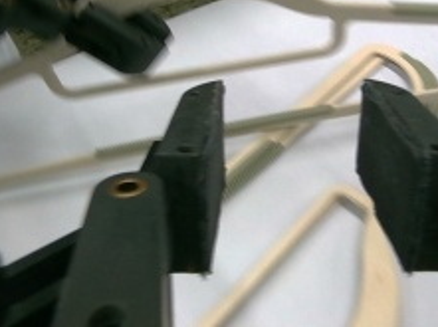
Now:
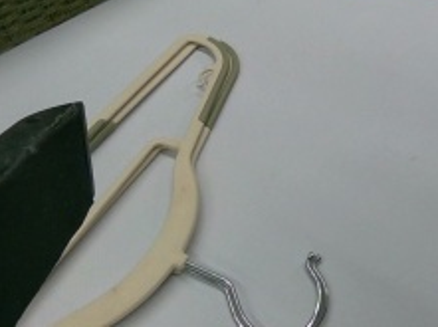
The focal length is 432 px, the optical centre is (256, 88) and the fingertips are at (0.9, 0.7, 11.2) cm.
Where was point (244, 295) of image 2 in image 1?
out of view
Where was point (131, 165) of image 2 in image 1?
[305, 216]
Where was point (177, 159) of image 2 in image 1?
[367, 225]
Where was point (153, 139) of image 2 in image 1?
[335, 184]
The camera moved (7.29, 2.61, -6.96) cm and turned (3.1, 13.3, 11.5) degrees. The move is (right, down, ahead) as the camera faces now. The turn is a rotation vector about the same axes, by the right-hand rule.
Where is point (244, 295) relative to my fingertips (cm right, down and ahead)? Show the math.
Match in image 1: out of view, so can't triangulate
Depth ≈ 22.1 cm
Right of the camera = (x − centre x) × depth ÷ focal length = (244 − 256) × 22.1 ÷ 432 = -0.6 cm
Down from the camera = (y − centre y) × depth ÷ focal length = (295 − 88) × 22.1 ÷ 432 = 10.6 cm
Offset = (right, down, depth) − fingertips = (-0.6, 10.6, 22.1) − (0.9, 0.7, 11.2) = (-1.5, 9.9, 10.9) cm
Between the fingers? no
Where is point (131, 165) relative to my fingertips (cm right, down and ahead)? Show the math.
Match in image 1: (305, 216)
Lens distortion: small
Without the rotation = (305, 216) rotated by (-3.1, -13.3, -11.5) degrees = (232, 238)
Disparity in x = 232 − 131 = 101 px
Pixels from centre = 232 − 256 = -24 px
Depth = (focal length × move right − pixels from centre × move ahead) ÷ disparity = (432 × 7.29 − (-24) × (-6.96)) ÷ 101 = (3149.28 − 167.04) ÷ 101 = 2982.24 ÷ 101 = 29.5 cm
Right of the camera = (x − centre x) × depth ÷ focal length = (131 − 256) × 29.5 ÷ 432 = -8.5 cm
Down from the camera = (y − centre y) × depth ÷ focal length = (165 − 88) × 29.5 ÷ 432 = 5.3 cm
Offset = (right, down, depth) − fingertips = (-8.5, 5.3, 29.5) − (0.9, 0.7, 11.2) = (-9.4, 4.6, 18.3) cm
Between the fingers? no
